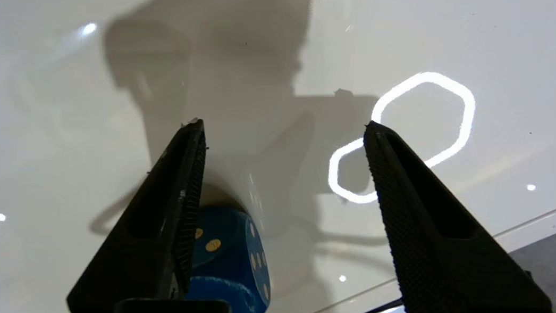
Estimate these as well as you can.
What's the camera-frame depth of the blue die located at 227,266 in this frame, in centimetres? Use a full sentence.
From where the picture was taken, the blue die located at 227,266 is about 15.7 centimeters away.
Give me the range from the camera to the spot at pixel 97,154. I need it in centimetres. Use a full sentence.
Relative to the camera, the spot at pixel 97,154 sits at a depth of 17.4 centimeters.
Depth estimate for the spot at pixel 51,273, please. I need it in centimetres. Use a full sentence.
As far as I can tell, the spot at pixel 51,273 is 21.0 centimeters from the camera.
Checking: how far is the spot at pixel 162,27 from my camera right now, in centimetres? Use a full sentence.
The distance from the camera to the spot at pixel 162,27 is 14.7 centimeters.
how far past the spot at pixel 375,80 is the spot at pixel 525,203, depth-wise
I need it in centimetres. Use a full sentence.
The difference in camera distance, the spot at pixel 525,203 minus the spot at pixel 375,80, is 4.2 centimeters.
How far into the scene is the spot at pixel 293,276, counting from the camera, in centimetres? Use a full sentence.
Measured from the camera, the spot at pixel 293,276 is 22.4 centimeters away.
